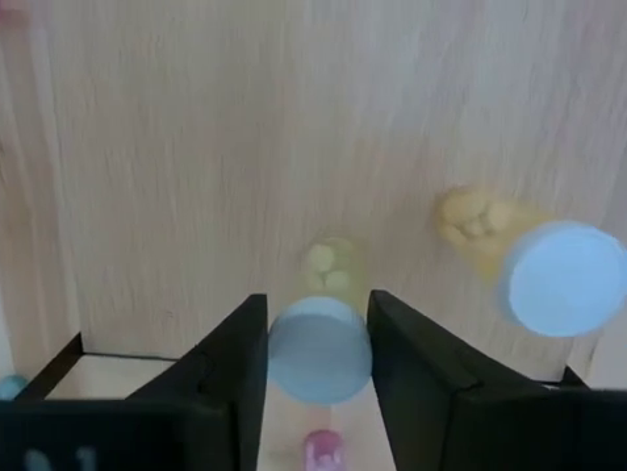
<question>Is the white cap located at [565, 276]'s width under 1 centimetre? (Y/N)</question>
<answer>N</answer>
